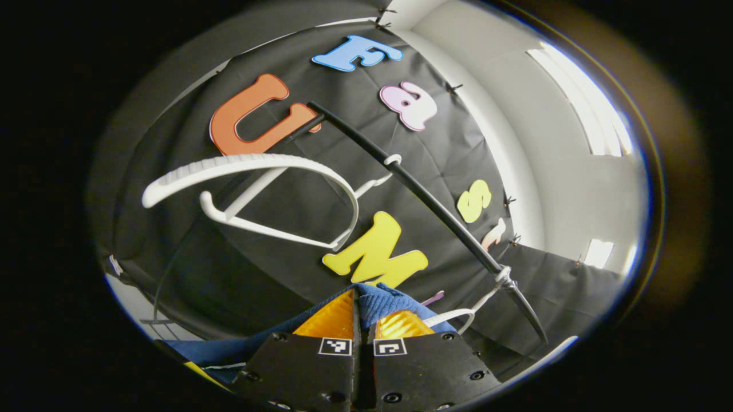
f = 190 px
Query: Distance of pixel <472, 301> from the lens? Reply in plain English.
Result: Maybe 77.4 centimeters.
Query: distance from camera to pixel <243, 212>? Reply in plain English.
Result: Roughly 42.2 centimeters from the viewpoint.
Query: Estimate depth: the black rail seen at <428, 198>. Reply in plain English.
Result: 21.2 centimeters.
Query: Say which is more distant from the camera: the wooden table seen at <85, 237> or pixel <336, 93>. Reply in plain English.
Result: The camera can't see the wooden table from here.
